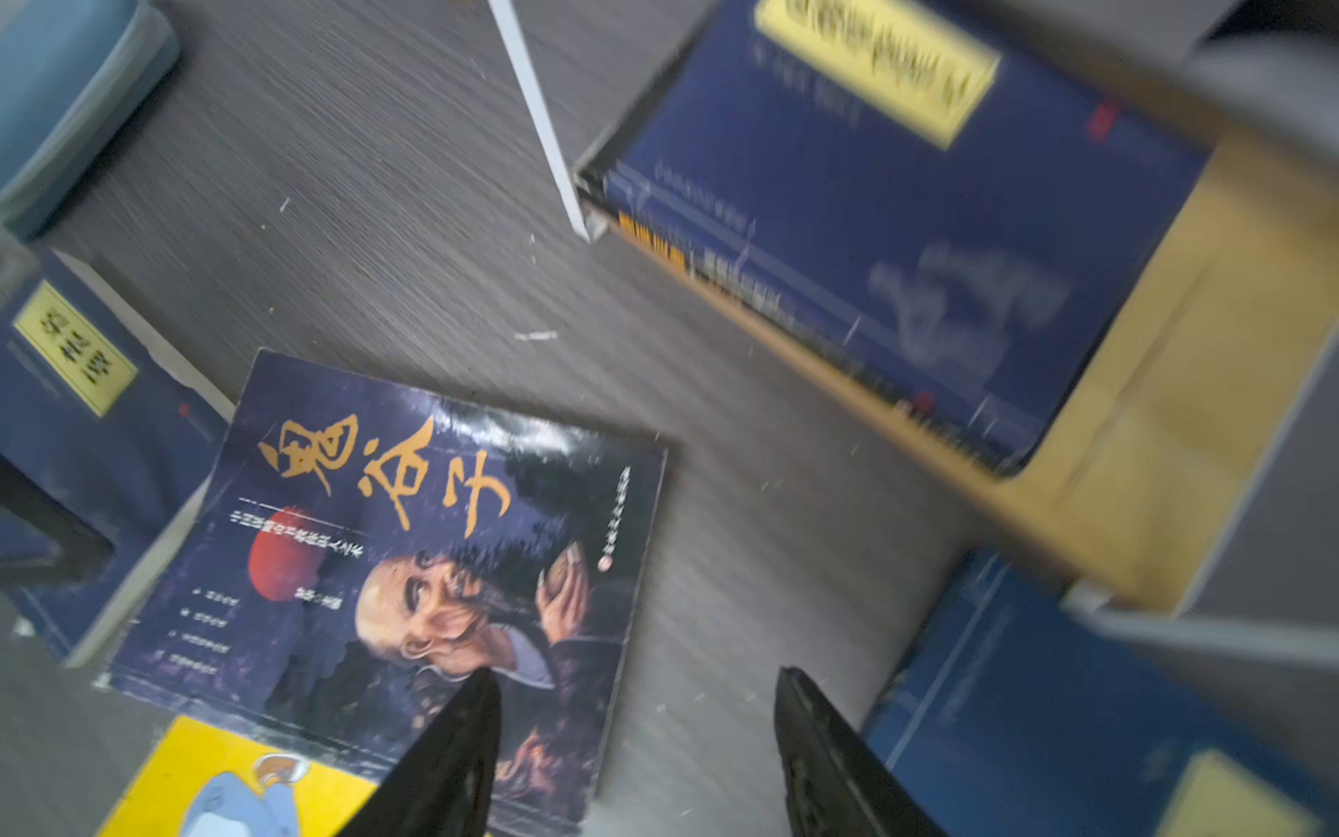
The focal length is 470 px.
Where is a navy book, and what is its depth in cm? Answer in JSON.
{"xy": [858, 161], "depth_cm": 18.4}
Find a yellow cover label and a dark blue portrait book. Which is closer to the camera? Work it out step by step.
Yellow cover label: pixel (899, 56), depth ≈ 18.1 cm
Dark blue portrait book: pixel (114, 423), depth ≈ 25.2 cm
Comparison: 18.1 < 25.2
Closer: yellow cover label
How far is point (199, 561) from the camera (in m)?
0.22
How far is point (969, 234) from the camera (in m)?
0.17
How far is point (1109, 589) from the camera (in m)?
0.17
